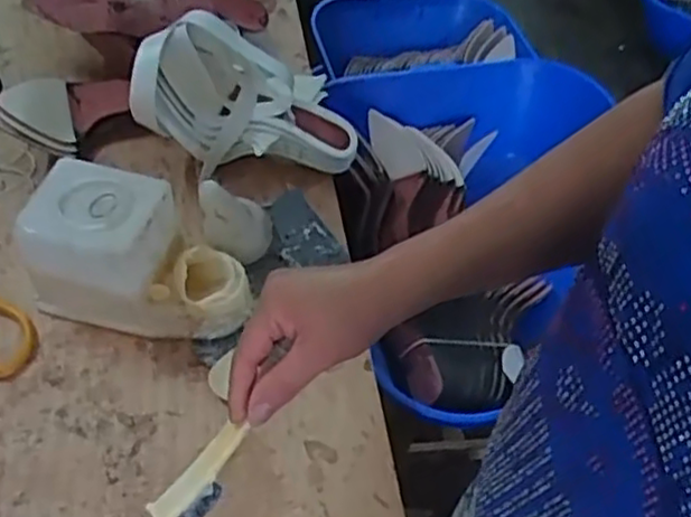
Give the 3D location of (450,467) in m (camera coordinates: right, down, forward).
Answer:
(0.177, 0.350, 1.269)

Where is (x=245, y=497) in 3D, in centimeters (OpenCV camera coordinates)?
(-8.7, 21.0, 67.0)

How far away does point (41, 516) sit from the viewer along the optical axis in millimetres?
648

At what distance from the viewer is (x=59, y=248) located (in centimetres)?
69.9

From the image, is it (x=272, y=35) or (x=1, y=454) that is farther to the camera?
(x=272, y=35)

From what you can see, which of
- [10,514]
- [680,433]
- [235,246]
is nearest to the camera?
[680,433]

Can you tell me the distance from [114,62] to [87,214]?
1.099 ft

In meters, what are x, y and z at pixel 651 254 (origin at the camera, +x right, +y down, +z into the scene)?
(0.102, -0.001, 0.252)

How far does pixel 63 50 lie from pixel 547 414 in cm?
83.6

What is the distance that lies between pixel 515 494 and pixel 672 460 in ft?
0.422

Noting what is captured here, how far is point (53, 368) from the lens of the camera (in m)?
0.734

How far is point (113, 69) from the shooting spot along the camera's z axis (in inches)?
39.13

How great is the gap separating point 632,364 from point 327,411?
0.493 meters

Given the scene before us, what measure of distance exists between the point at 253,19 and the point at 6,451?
2.034 feet

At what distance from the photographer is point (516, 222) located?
1.585 feet

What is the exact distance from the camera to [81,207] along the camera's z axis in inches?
27.92

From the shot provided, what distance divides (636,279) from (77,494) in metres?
0.556

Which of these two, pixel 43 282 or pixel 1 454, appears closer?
pixel 1 454

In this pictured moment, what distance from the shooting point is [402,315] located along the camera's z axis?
475 millimetres

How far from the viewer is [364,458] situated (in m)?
0.698

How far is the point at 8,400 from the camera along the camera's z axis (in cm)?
70.9

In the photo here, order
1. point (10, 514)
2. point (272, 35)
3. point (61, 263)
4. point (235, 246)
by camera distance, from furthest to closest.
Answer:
point (272, 35) > point (235, 246) > point (61, 263) > point (10, 514)

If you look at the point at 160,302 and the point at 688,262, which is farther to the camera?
the point at 160,302
